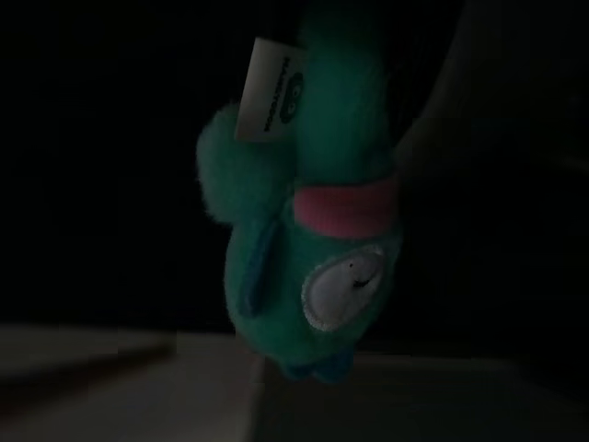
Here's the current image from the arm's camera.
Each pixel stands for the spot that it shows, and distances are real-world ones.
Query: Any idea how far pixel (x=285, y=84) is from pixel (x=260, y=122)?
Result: 10 mm.
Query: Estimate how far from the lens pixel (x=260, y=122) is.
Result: 80 mm.
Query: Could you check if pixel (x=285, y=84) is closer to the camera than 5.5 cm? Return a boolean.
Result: False
